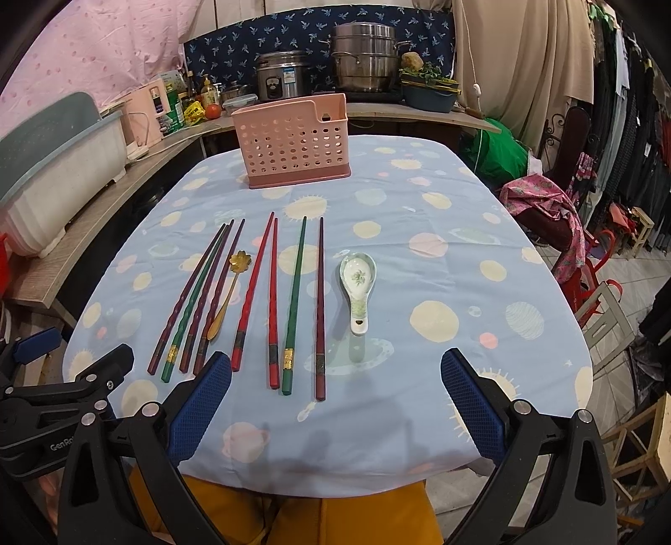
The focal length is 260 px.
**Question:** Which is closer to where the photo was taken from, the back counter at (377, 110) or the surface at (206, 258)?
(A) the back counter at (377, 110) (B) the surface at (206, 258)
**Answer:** (B) the surface at (206, 258)

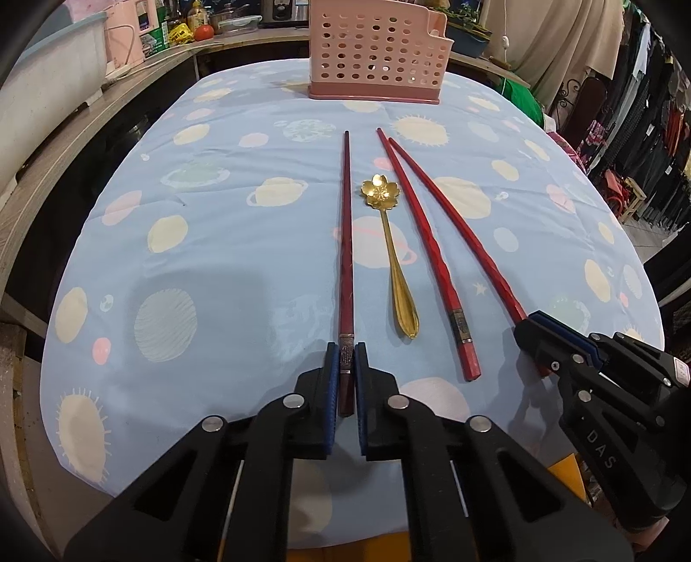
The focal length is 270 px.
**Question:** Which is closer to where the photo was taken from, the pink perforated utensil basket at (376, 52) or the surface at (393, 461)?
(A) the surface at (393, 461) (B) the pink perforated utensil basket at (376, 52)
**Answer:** (A) the surface at (393, 461)

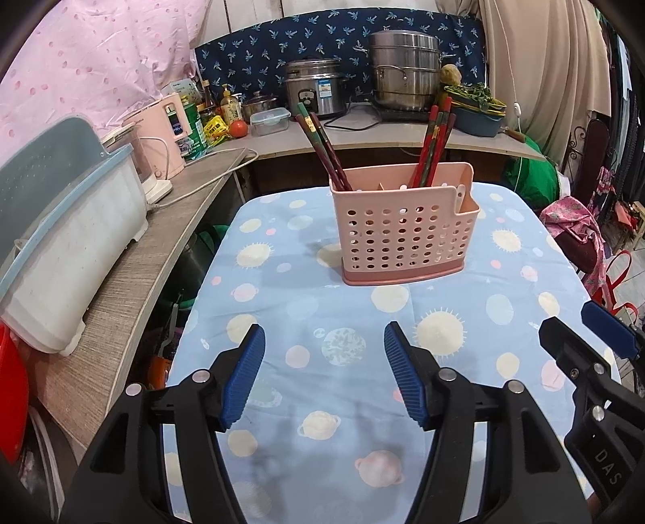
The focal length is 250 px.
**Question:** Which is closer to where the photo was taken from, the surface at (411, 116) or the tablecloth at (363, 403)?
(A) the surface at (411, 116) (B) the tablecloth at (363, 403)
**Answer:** (B) the tablecloth at (363, 403)

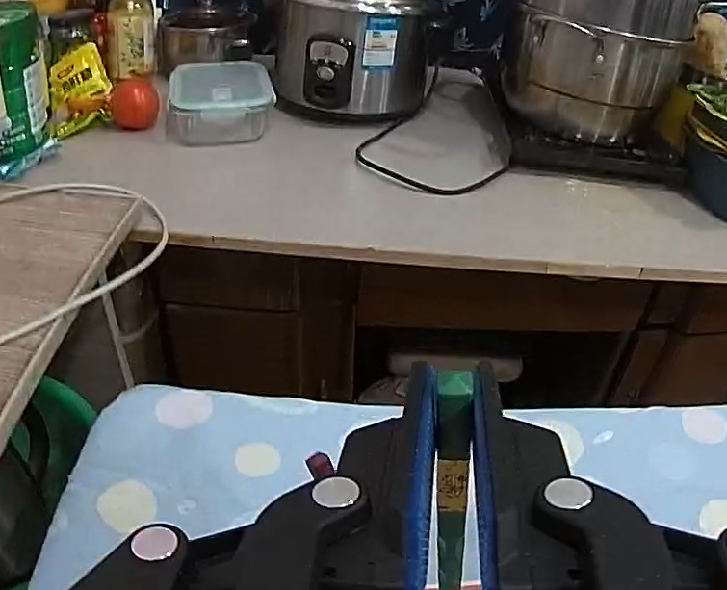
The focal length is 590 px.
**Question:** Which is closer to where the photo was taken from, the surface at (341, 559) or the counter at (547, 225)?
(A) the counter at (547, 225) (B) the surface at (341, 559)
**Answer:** (B) the surface at (341, 559)

